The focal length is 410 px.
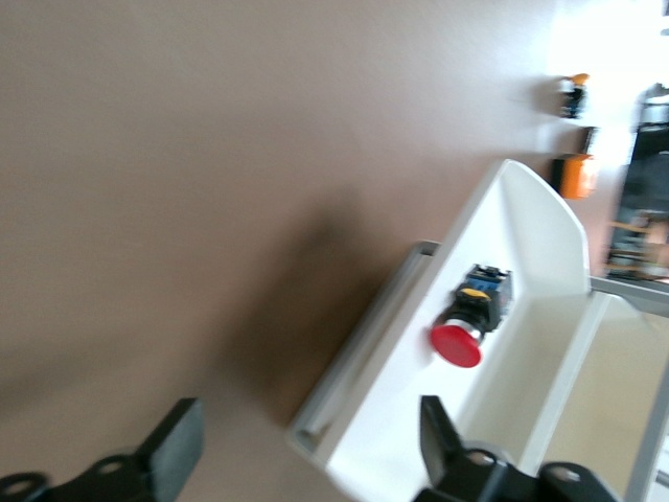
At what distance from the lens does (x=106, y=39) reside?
0.761 feet

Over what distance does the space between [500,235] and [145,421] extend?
34.5 cm

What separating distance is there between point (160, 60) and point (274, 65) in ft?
0.29

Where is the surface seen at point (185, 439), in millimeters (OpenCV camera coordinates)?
(-49, 59, 130)

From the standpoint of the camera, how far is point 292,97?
1.093 ft

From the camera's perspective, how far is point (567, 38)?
704mm

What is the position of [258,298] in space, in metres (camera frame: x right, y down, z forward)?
(-0.071, 0.039, 0.364)

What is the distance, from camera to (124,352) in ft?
0.94

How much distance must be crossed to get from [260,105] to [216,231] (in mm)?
104

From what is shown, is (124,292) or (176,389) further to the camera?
(176,389)

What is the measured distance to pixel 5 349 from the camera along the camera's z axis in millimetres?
236

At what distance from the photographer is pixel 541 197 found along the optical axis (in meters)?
0.37

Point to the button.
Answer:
[471, 317]

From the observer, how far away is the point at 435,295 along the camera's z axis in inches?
12.52

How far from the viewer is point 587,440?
352 millimetres

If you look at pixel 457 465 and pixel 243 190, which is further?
pixel 243 190

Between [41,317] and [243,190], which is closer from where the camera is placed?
[41,317]

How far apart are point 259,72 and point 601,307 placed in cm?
38.7

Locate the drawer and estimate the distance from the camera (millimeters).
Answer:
(528, 225), 392 millimeters
